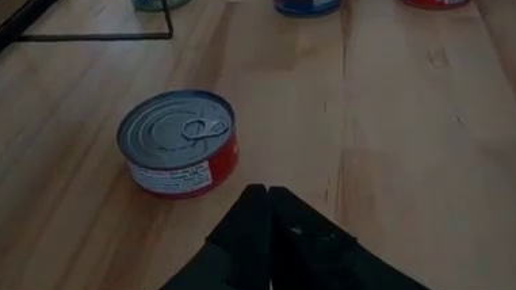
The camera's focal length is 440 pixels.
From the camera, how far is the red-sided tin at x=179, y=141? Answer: 305 millimetres from the camera.
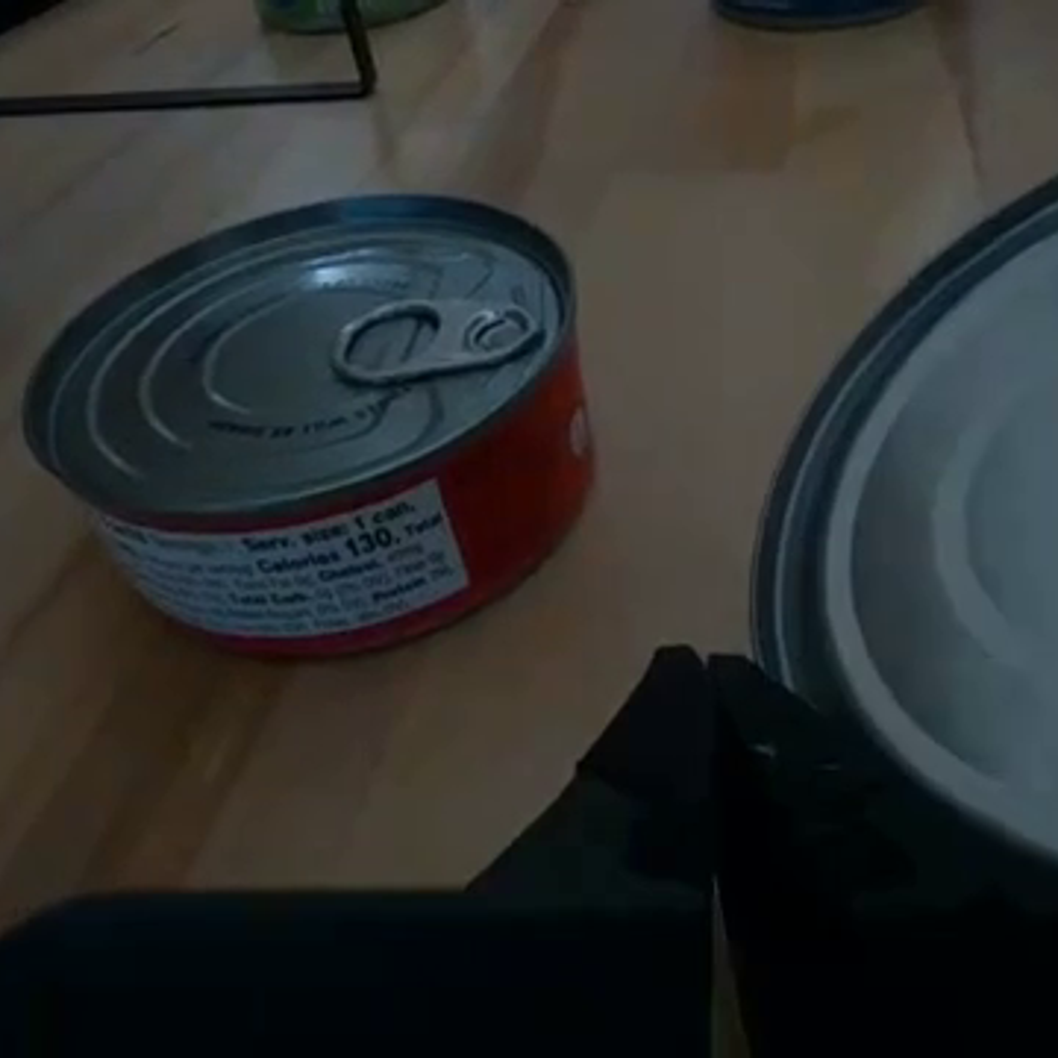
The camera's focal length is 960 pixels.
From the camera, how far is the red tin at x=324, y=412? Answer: 139 millimetres from the camera.
